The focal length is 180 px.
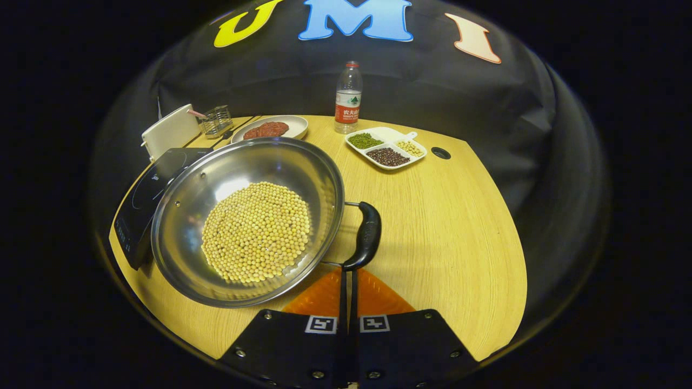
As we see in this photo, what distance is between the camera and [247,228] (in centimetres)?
20.8

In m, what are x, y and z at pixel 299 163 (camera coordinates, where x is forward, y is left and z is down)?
(0.248, 0.072, -0.059)

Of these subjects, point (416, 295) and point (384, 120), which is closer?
point (416, 295)

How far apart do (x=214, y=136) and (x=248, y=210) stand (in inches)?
16.46

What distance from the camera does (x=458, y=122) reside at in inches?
16.81

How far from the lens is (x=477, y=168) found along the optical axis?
35.3 centimetres

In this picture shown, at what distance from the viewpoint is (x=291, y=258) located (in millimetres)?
184

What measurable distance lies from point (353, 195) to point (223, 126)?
0.537 metres

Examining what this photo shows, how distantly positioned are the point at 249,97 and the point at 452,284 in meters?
0.821

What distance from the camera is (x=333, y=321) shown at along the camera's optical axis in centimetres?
6.4

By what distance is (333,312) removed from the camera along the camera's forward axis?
0.255ft

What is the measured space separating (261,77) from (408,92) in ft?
1.642

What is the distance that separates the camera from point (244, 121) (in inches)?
19.55

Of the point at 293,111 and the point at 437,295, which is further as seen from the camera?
the point at 293,111

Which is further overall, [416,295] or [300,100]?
[300,100]

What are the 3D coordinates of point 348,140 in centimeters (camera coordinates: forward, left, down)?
(37.9, -0.3, -15.1)

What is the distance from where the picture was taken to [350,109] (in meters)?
0.371

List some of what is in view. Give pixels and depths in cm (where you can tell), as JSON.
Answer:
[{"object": "handle", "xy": [368, 234]}, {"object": "induction cooktop", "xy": [142, 193]}, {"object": "wooden table", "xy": [448, 226], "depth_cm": 23.7}]
